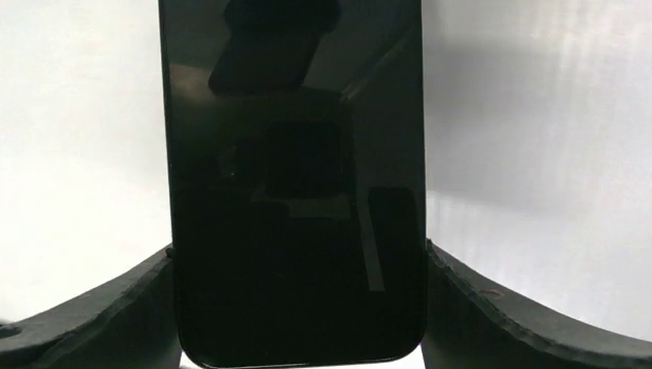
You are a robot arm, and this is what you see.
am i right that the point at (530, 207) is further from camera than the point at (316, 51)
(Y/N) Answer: Y
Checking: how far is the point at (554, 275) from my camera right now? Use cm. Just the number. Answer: 18.5
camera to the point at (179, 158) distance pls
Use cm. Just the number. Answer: 11.3
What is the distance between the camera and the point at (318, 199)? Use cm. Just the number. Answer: 11.4
